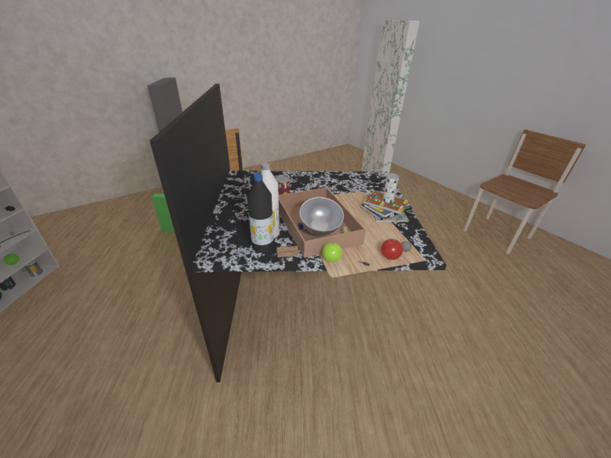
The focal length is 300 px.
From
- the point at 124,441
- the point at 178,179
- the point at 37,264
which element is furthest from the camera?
the point at 37,264

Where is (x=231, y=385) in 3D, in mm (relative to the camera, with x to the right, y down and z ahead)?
(-375, 799, 1528)

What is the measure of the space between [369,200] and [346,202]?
0.12m

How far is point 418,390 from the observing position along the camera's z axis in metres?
1.53

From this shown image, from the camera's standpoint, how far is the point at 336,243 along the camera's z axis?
117.3 cm

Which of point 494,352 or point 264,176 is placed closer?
point 264,176

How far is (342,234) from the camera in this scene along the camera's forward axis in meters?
1.16

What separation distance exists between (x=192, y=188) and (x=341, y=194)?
765 mm

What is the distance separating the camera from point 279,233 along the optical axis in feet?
4.20

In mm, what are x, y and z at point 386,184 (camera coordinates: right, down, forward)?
(373, -205, 1376)

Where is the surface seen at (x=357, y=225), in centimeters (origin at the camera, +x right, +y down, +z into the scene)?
(21.4, -1.4, 124.3)

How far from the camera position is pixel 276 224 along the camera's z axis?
1230mm

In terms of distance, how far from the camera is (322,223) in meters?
1.27

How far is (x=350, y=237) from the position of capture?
46.61 inches

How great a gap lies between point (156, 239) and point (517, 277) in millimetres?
2856

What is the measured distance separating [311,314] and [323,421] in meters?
0.62

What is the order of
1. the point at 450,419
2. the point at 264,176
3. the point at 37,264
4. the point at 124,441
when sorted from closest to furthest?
1. the point at 264,176
2. the point at 124,441
3. the point at 450,419
4. the point at 37,264

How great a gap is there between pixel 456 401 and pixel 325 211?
1.17 m

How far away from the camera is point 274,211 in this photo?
118.5 cm

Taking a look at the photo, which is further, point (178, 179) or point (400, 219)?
point (400, 219)

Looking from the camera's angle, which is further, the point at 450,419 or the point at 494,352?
the point at 494,352

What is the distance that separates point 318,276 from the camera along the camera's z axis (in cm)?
219.2

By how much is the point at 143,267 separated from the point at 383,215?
180.5 cm
